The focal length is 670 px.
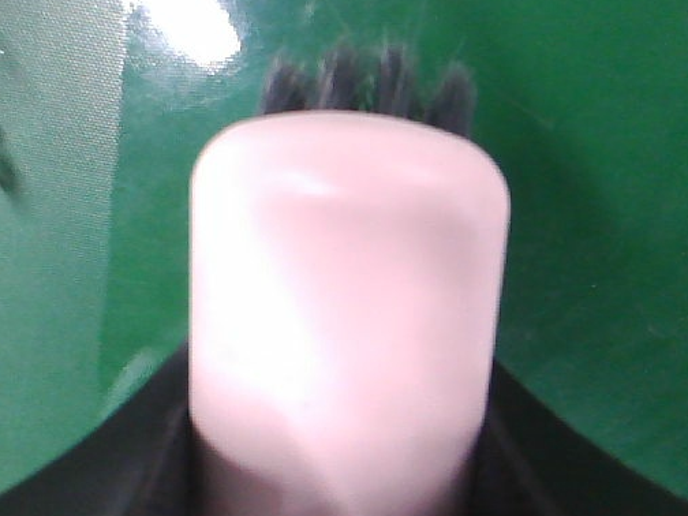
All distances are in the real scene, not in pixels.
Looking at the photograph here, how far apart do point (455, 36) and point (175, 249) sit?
0.380 ft

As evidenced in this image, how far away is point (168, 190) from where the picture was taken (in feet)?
0.73

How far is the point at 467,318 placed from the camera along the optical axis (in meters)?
0.09

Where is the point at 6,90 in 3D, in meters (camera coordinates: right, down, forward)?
(-0.111, -0.055, 0.217)

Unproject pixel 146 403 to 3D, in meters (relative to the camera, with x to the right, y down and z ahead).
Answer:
(-0.027, 0.020, 0.095)

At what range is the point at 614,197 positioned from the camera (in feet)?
0.71

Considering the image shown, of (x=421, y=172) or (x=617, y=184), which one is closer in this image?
(x=421, y=172)

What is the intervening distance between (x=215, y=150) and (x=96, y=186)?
15.4 cm

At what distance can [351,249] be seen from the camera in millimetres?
77

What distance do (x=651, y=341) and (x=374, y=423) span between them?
178 mm

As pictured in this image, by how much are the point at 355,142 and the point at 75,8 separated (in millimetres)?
164

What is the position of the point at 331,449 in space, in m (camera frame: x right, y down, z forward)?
(-0.002, 0.023, 0.085)

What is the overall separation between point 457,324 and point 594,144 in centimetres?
14.8

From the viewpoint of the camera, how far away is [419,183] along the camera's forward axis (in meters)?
0.08

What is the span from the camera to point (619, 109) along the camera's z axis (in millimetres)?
207

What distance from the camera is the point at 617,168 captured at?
0.700 ft

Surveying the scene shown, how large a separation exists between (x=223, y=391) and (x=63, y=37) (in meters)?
0.17

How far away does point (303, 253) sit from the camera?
7.8 centimetres

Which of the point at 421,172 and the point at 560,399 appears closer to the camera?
the point at 421,172

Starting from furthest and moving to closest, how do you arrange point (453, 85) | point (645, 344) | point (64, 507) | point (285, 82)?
point (645, 344)
point (453, 85)
point (285, 82)
point (64, 507)

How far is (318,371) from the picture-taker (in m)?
0.08

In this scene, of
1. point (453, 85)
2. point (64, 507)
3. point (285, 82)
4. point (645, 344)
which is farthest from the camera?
point (645, 344)

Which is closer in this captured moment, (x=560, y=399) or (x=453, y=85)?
(x=453, y=85)
